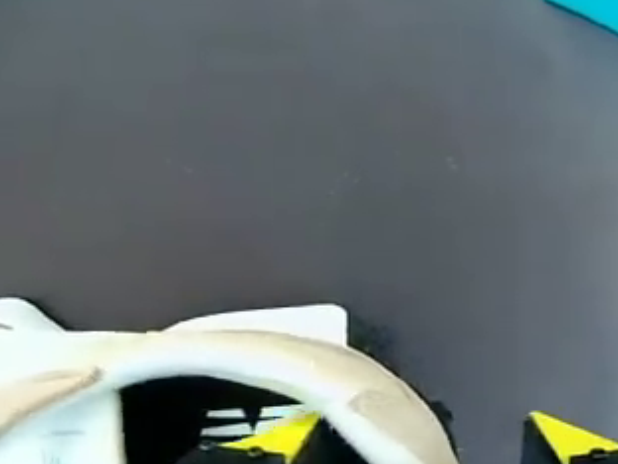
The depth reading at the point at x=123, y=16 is 0.193m.
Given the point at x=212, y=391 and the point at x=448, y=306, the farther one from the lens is the point at x=448, y=306.
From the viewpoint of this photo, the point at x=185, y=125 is 0.189m away.
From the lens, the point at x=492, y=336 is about 0.194m away.
